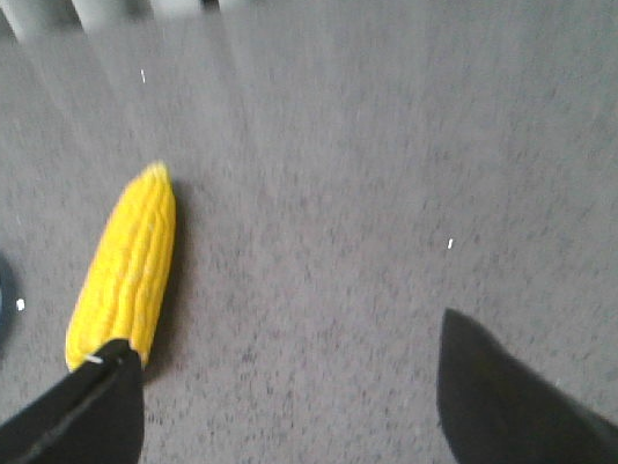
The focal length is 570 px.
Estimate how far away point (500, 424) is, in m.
0.089
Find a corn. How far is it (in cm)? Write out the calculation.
Position in the image: (119, 301)
Edge pixels: (92, 261), (167, 278)
Apparent size = sqrt((167 - 92)^2 + (278 - 261)^2) = 77 px
True size ≈ 4.7 cm
Depth = focal length * true size / apparent size = 570 * 4.7 / 77 = 34.8 cm
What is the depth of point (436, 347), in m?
0.329
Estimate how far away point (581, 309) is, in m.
0.331
